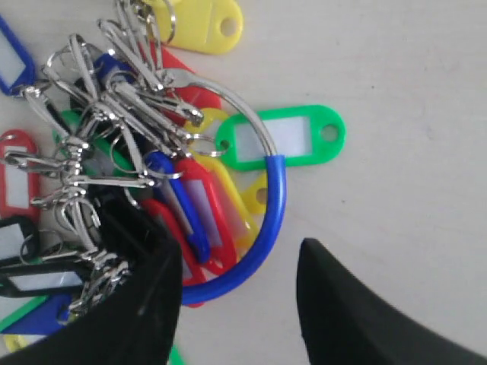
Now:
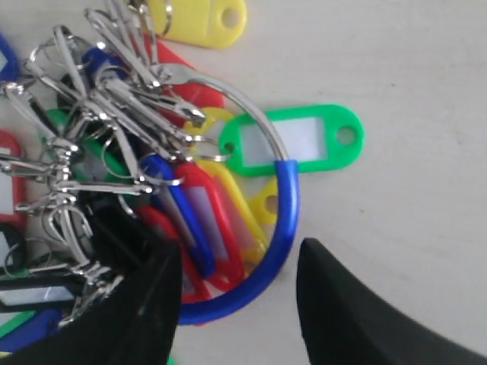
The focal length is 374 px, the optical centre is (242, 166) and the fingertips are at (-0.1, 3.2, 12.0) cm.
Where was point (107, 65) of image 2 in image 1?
[117, 70]
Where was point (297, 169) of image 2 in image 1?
[284, 163]
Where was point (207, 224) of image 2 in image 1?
[204, 214]
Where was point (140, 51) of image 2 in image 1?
[146, 57]
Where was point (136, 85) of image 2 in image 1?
[142, 88]
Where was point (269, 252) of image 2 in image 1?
[259, 240]
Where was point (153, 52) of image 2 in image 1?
[158, 57]
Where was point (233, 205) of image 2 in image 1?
[227, 197]
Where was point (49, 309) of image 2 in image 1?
[61, 295]
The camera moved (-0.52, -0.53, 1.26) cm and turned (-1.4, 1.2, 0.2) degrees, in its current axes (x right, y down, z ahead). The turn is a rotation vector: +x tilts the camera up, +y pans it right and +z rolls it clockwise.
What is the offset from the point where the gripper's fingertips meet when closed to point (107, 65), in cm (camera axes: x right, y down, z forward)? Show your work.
Same point in image 1: (117, 70)
Lens distortion: small
Corrected for the turn = (117, 70) rotated by (1.4, -1.2, -0.2) degrees = (107, 60)
Disparity in y = 60 − 65 = -5 px, too small to triangulate
Depth ≈ 13.2 cm
Right of the camera = (x − centre x) × depth ÷ focal length = (107 − 242) × 13.2 ÷ 374 = -4.8 cm
Down from the camera = (y − centre y) × depth ÷ focal length = (65 − 166) × 13.2 ÷ 374 = -3.6 cm
From the fingertips = (right, down, depth) − fingertips = (-4.8, -3.6, 13.2) − (-0.1, 3.2, 12.0) = (-4.7, -6.8, 1.2) cm
Would closing now pinch that exact spot? no
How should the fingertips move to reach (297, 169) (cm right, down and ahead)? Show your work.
Same point in image 1: (284, 163)
Lens distortion: small
Corrected for the turn = (284, 163) rotated by (1.4, -1.2, -0.2) degrees = (276, 154)
Disparity in x = 276 − 297 = -21 px
Pixels from centre = 276 − 242 = 34 px
Depth = (focal length × move right − pixels from centre × move ahead) ÷ disparity = (374 × (-0.52) − 34 × 1.26) ÷ (-21) = (-194.48 − 42.84) ÷ (-21) = -237.32 ÷ (-21) = 11.3 cm
Right of the camera = (x − centre x) × depth ÷ focal length = (297 − 242) × 11.3 ÷ 374 = 1.7 cm
Down from the camera = (y − centre y) × depth ÷ focal length = (169 − 166) × 11.3 ÷ 374 = 0.1 cm
From the fingertips = (right, down, depth) − fingertips = (1.7, 0.1, 11.3) − (-0.1, 3.2, 12.0) = (1.8, -3.1, -0.7) cm
Would closing now pinch that exact spot? no
